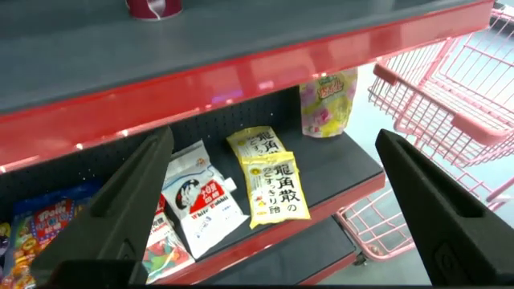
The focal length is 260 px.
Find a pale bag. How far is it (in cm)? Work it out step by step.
Pixel: (328, 102)
Edge pixels: (300, 105), (352, 101)
Size in the image = √((352 − 300)² + (105 − 101)²) = 52 px
Real size ≈ 14.5 cm
Depth = focal length × real size ÷ size in the image = 260 × 14.5 ÷ 52 = 72.5 cm
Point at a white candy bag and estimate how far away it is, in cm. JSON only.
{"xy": [197, 200], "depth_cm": 55.4}
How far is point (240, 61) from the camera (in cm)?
24.7
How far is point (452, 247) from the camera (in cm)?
7.7
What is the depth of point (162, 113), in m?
0.237
